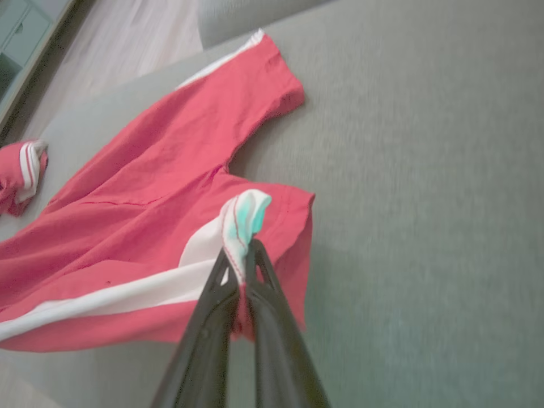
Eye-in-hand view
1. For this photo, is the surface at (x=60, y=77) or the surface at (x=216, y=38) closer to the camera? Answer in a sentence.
I'd say the surface at (x=216, y=38).
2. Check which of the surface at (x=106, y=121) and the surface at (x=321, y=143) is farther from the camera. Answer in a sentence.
That's the surface at (x=106, y=121).
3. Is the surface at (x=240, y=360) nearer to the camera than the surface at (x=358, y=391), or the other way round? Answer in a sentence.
The surface at (x=358, y=391) sits closer.
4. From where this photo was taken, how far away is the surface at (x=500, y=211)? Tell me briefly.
Approximately 173mm.
